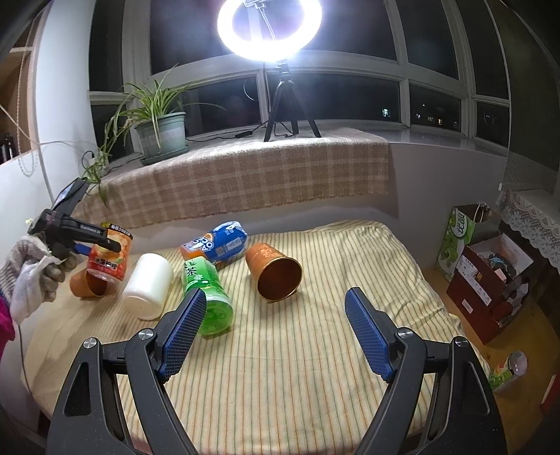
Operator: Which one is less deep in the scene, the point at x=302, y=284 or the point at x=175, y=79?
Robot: point at x=302, y=284
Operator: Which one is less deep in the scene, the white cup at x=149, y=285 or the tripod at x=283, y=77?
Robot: white cup
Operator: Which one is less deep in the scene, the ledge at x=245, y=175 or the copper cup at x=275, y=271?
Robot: copper cup
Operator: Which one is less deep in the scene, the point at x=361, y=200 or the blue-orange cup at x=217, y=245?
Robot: blue-orange cup at x=217, y=245
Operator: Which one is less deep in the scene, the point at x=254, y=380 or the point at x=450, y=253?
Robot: point at x=254, y=380
